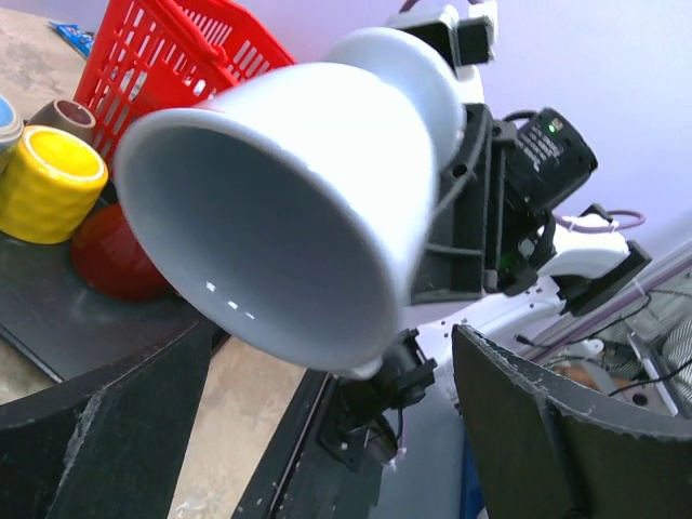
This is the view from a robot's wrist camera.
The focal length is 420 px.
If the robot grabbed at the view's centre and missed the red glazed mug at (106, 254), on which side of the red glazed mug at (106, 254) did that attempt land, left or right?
right
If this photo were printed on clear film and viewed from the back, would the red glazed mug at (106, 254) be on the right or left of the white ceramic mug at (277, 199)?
right
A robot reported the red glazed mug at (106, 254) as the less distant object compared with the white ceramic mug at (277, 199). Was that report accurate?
no
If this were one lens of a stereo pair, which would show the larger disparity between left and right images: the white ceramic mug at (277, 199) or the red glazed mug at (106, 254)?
the white ceramic mug
